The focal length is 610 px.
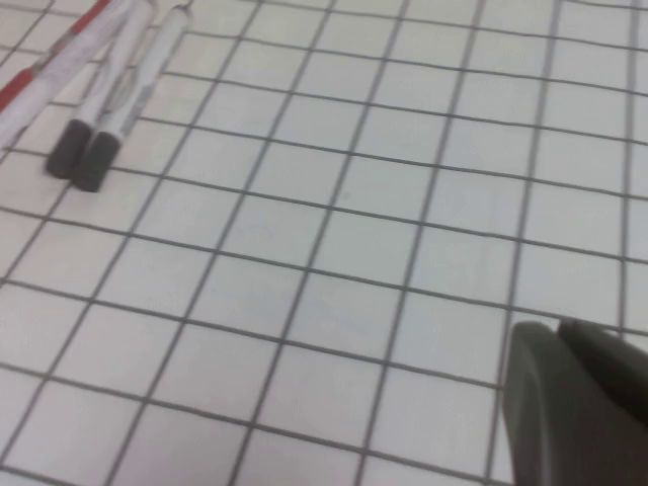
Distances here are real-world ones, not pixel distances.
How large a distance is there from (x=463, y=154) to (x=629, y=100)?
102 mm

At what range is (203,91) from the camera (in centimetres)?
36.5

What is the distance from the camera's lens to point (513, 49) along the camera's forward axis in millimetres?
372

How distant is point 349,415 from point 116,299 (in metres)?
0.12

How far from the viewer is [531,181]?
314 millimetres

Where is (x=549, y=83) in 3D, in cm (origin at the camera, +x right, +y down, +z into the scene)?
(13.4, -9.6, 35.4)

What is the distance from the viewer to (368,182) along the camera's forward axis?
1.048 feet

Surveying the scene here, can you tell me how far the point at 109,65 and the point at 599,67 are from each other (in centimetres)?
29.1

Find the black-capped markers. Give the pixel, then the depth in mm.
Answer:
(96, 163), 329 mm

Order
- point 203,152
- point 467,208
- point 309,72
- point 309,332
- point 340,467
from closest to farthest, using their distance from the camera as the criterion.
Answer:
point 340,467
point 309,332
point 467,208
point 203,152
point 309,72

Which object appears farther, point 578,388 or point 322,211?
point 322,211

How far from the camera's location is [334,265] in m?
0.29

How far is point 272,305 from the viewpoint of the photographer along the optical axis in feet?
0.92

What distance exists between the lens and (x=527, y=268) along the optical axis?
0.28m

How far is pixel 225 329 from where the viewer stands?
0.28 meters

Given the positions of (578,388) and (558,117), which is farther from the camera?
(558,117)

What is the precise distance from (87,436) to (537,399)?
0.678ft

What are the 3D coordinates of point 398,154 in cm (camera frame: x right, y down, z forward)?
(4.5, -5.2, 32.9)
